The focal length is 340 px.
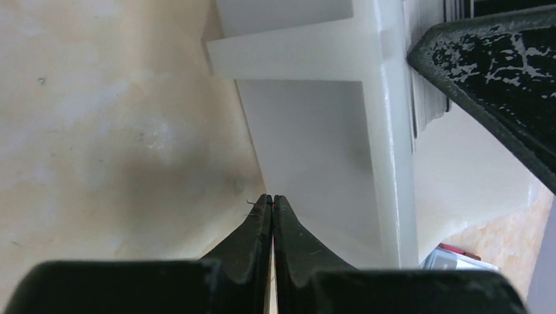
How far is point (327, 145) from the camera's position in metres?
0.111

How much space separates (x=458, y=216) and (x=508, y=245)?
0.336m

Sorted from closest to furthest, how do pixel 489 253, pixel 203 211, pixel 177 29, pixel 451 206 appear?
pixel 177 29, pixel 203 211, pixel 451 206, pixel 489 253

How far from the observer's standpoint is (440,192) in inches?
7.45

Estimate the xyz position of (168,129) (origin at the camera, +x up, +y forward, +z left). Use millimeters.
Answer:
(10, 127, 41)

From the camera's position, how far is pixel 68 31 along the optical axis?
0.101m

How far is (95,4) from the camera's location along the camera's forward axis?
10.4 cm

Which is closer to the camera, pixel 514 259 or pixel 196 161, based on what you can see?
pixel 196 161

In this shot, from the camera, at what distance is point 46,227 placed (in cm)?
10.7

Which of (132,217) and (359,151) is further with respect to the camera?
(132,217)

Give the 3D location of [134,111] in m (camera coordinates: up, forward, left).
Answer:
(0.016, 0.118, 0.051)

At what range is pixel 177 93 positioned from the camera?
127 mm

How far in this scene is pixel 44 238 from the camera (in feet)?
0.351

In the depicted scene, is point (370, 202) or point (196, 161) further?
point (196, 161)

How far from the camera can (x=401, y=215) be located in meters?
0.094

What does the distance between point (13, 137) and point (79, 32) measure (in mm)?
37

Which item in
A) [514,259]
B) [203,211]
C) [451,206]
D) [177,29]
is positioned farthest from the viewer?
[514,259]

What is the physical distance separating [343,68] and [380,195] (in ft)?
0.117

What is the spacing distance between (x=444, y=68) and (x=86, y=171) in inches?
4.57

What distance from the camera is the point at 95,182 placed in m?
0.114

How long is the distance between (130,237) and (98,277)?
0.336 ft

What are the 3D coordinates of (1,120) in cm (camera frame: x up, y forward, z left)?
(1.1, 9.5, 8.0)
